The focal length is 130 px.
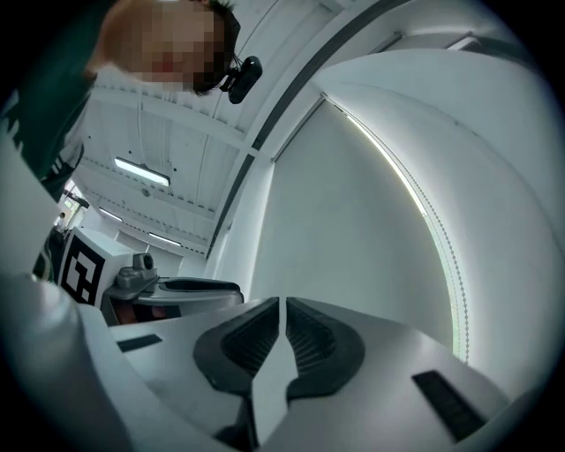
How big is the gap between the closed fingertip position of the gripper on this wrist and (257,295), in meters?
0.517

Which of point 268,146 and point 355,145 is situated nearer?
point 355,145

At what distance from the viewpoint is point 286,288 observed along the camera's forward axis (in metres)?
0.398

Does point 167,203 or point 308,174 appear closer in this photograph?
point 308,174

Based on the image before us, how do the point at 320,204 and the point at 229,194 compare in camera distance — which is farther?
the point at 229,194

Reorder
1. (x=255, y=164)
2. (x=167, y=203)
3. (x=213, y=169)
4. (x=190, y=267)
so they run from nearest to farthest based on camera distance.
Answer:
(x=255, y=164), (x=213, y=169), (x=167, y=203), (x=190, y=267)

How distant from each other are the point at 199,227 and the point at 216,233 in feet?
1.912

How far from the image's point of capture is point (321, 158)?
470 millimetres

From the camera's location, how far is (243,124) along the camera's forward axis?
48.48 inches

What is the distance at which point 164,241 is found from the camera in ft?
12.783

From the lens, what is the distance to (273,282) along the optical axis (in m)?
0.477

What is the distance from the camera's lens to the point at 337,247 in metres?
0.292

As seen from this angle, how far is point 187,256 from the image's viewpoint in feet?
15.065

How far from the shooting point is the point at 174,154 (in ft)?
4.917

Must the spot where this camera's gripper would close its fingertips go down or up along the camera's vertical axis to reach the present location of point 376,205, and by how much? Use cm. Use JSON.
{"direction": "up", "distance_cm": 10.1}

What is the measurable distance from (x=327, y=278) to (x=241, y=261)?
1.808ft

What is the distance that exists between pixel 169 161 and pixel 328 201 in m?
2.478

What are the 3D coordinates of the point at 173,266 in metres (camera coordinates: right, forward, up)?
(-4.271, 4.238, -1.461)

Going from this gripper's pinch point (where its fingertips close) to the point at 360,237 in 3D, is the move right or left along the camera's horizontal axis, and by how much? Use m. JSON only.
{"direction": "right", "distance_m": 0.165}

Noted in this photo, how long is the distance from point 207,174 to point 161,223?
297.6 centimetres

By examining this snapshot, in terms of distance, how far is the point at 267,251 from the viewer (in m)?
0.605

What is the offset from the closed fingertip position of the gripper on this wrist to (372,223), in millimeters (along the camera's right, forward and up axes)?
(183, 130, 63)

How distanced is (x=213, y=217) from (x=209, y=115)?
198.7 centimetres

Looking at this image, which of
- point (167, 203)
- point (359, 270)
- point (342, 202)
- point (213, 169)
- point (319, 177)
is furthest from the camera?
point (167, 203)

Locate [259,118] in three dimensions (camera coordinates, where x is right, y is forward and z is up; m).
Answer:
(-0.222, 1.051, 1.047)

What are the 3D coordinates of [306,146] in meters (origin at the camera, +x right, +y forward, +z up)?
(0.125, 0.642, 0.442)

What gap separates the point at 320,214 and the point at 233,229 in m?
0.580
